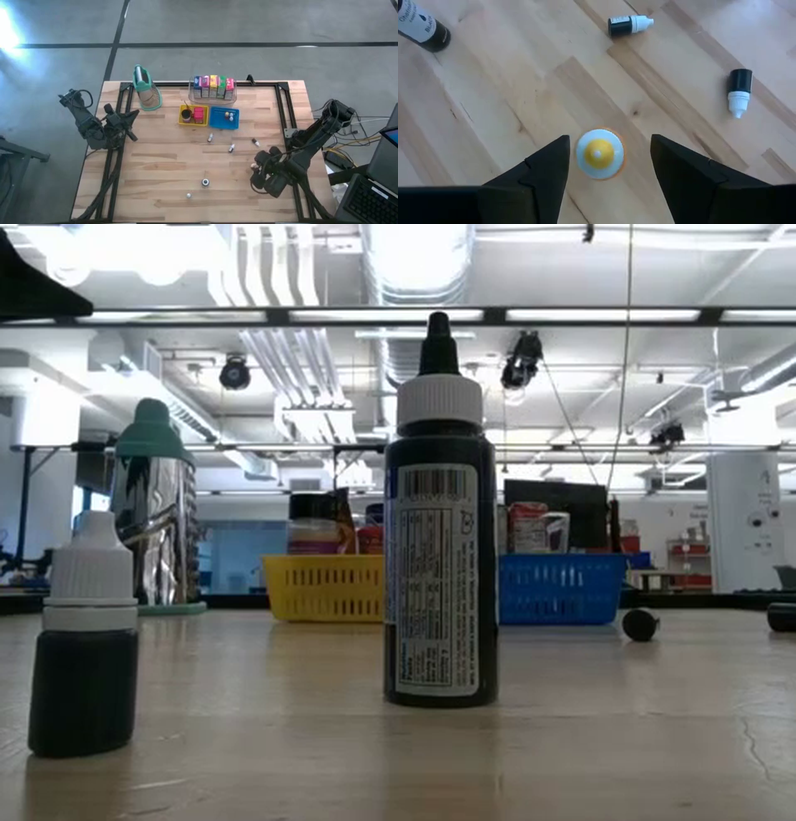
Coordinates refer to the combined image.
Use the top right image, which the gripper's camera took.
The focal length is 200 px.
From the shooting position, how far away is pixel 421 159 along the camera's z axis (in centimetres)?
20.8

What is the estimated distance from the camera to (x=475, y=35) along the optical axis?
233mm

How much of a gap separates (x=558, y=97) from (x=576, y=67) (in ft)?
0.125

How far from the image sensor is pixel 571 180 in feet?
0.650

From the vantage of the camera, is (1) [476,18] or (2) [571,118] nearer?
(2) [571,118]

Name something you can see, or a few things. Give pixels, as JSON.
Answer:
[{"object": "small yellow-capped bottle", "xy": [600, 152]}]

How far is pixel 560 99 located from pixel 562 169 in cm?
13.3

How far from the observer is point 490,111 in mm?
215

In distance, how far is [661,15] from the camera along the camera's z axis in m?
0.227

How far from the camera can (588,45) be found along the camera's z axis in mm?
224

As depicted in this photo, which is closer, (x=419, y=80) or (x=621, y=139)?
(x=621, y=139)

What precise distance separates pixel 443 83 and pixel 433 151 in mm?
75

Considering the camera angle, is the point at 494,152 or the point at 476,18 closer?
the point at 494,152

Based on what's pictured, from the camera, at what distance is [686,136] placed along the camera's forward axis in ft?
0.660

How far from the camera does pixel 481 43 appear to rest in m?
0.231

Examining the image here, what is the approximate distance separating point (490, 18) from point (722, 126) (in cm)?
28.2

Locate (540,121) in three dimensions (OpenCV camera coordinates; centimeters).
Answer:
(-5.8, 1.1, 21.0)

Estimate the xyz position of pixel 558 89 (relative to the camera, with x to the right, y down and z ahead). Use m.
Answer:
(-0.041, -0.023, 0.216)
